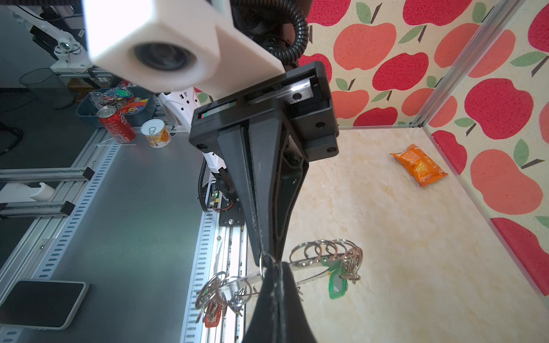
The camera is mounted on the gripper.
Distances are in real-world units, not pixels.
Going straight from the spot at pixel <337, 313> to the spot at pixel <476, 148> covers 65.6 centimeters.
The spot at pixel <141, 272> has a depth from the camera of 46.9 centimeters.
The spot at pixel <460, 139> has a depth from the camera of 67.7 centimeters.
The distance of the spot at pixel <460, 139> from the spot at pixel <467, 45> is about 28.5 centimeters.
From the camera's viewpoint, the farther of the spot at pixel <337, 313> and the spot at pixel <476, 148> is the spot at pixel <476, 148>.
